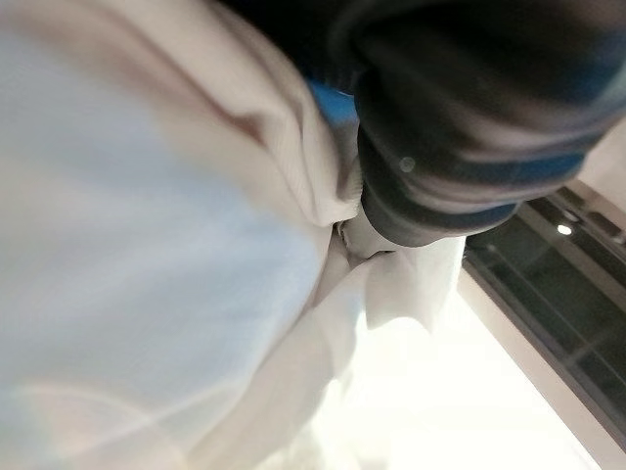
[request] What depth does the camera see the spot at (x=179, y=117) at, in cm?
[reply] The camera is 7 centimeters from the spot at (x=179, y=117).
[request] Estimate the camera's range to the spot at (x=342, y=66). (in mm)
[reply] Maybe 61 millimeters.
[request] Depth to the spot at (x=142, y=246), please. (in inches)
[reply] It's roughly 3 inches from the lens.
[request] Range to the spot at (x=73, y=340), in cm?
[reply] Depth: 7 centimeters.
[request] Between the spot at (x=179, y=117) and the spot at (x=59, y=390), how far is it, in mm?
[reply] roughly 65 millimeters
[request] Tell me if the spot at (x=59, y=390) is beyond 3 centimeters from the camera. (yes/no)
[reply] yes
